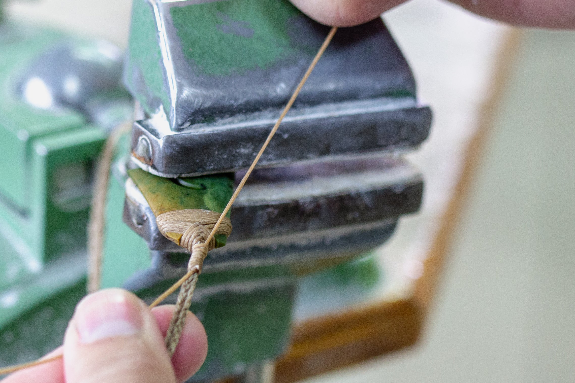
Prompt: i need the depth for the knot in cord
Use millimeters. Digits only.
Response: 339

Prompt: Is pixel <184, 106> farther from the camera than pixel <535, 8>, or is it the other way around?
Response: pixel <535, 8>

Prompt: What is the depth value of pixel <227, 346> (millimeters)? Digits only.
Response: 403

